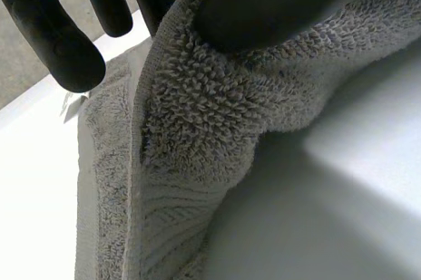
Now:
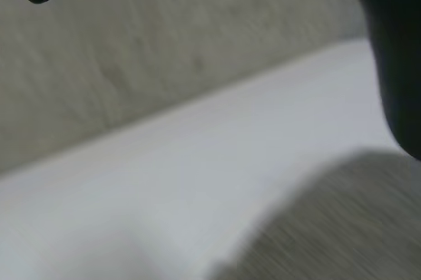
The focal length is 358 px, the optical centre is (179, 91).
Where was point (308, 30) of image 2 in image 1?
out of view
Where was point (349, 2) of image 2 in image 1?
out of view
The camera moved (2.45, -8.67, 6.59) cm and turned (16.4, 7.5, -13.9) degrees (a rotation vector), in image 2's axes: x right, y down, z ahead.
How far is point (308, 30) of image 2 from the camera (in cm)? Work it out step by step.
Match in image 1: out of view, so can't triangulate
Depth by eye ≈ 88.3 cm
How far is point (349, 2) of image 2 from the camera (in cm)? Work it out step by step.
Match in image 1: out of view, so can't triangulate
Depth by eye ≈ 93.9 cm
